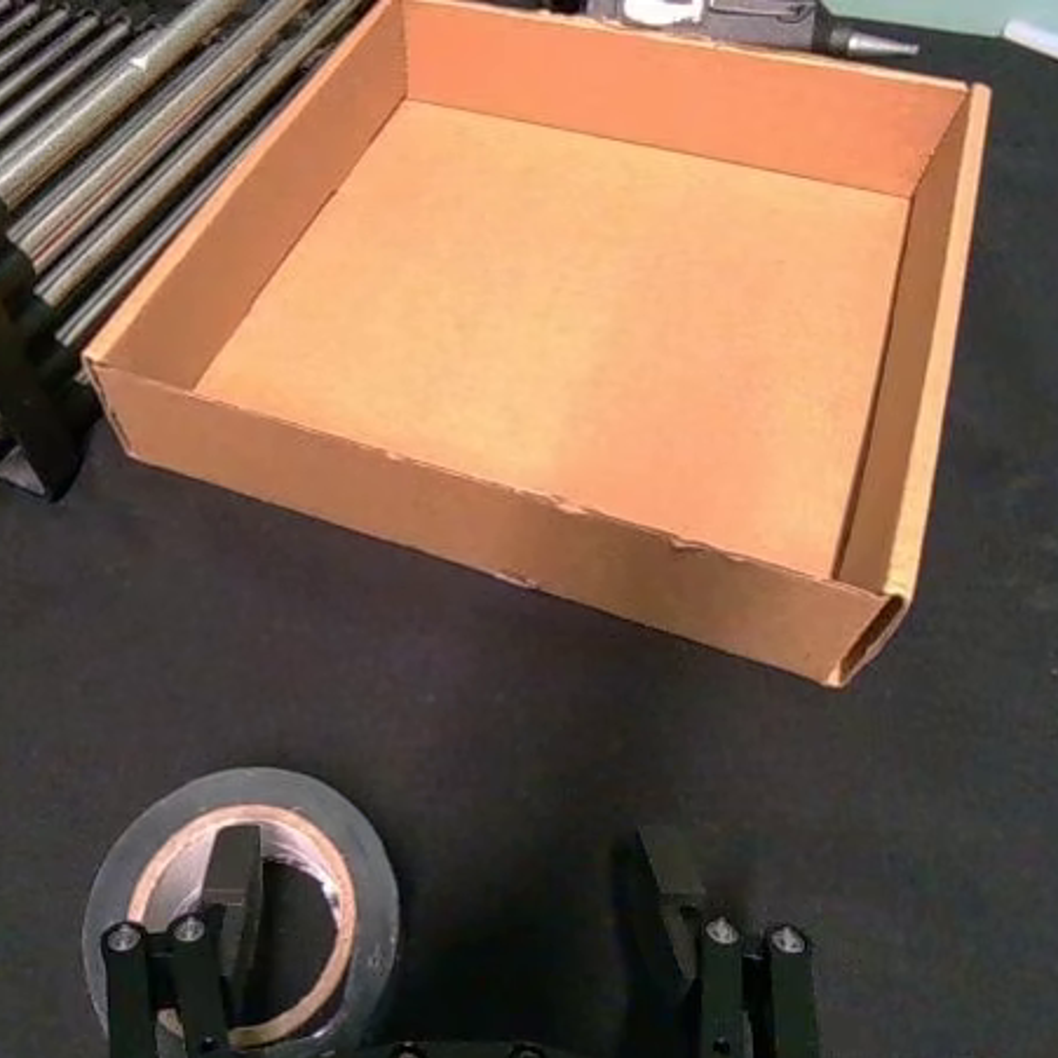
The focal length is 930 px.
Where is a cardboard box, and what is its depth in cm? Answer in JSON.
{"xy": [564, 306], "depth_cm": 29.2}
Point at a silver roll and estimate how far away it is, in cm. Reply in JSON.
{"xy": [26, 165], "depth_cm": 21.5}
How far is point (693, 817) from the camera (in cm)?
20.1
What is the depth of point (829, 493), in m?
0.25
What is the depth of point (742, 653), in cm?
22.0
